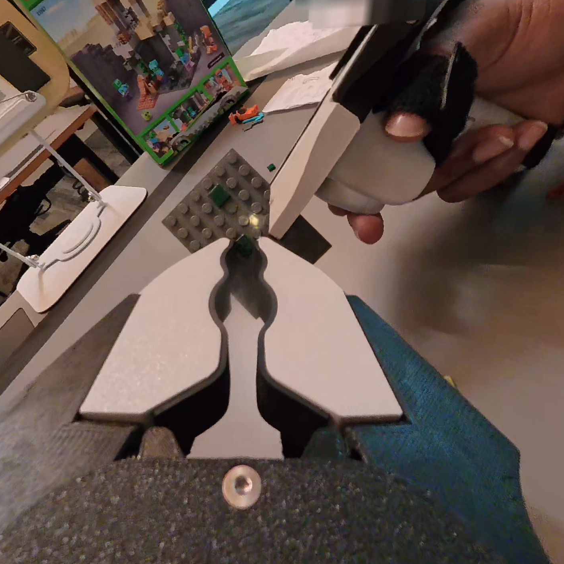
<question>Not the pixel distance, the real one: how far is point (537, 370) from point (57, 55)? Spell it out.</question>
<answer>five hundred sixty-two millimetres</answer>
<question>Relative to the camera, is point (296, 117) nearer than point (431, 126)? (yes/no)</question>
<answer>no</answer>
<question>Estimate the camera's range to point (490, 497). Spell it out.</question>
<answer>fifty-eight millimetres</answer>
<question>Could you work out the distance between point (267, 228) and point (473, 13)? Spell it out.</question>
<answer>one hundred twenty millimetres</answer>
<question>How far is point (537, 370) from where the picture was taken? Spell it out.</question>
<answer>one hundred sixty-four millimetres</answer>
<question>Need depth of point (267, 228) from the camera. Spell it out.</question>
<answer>one hundred forty-four millimetres</answer>
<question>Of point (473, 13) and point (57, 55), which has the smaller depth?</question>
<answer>point (473, 13)</answer>
